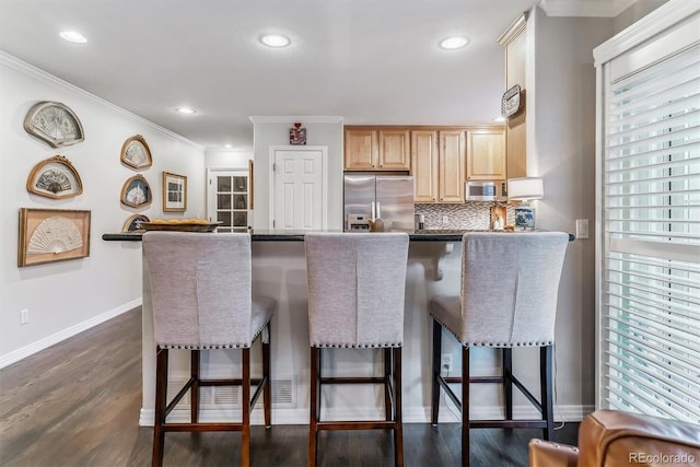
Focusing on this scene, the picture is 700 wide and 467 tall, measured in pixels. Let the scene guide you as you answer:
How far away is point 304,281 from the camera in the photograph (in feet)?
6.30

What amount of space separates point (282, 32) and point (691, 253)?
2.52 metres

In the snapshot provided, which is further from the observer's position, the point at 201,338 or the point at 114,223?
the point at 114,223

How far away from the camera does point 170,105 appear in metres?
3.80

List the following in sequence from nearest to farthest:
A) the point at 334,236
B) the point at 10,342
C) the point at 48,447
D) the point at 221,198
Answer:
the point at 334,236
the point at 48,447
the point at 10,342
the point at 221,198

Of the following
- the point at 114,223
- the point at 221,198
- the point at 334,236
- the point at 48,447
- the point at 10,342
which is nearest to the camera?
the point at 334,236

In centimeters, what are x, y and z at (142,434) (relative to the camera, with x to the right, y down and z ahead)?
(-112, 109, 183)

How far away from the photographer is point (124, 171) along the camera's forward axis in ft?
13.2

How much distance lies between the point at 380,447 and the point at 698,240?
1.70m

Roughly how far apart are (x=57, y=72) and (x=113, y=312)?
8.14 feet

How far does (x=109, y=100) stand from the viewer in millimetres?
3607

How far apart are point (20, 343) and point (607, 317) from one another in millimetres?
4207

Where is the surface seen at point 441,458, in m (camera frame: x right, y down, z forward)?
(0.44, 1.09, 1.65)

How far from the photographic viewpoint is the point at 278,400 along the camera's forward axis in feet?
6.34

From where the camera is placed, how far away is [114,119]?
12.6 ft

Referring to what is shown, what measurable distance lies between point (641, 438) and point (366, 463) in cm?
140

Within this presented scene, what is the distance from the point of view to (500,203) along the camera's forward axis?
15.8 ft

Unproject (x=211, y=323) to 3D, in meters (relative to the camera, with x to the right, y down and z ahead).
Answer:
(-0.59, 0.38, 1.43)

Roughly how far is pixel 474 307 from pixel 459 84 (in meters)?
2.46

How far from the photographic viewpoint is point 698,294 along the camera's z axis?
1.38m

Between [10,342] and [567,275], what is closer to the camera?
[567,275]

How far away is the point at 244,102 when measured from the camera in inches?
145

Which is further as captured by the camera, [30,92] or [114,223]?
[114,223]
